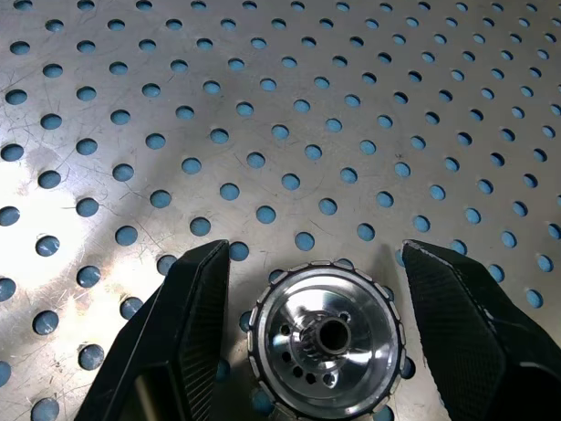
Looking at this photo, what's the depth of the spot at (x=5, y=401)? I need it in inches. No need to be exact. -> ~4 in.
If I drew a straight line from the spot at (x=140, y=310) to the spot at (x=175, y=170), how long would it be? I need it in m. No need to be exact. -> ~0.06 m.
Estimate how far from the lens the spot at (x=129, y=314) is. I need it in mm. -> ~105 mm.
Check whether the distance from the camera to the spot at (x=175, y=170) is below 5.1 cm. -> No.
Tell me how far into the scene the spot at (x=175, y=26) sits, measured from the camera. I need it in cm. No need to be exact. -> ~15 cm.
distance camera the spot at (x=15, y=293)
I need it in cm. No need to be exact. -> ~10 cm.
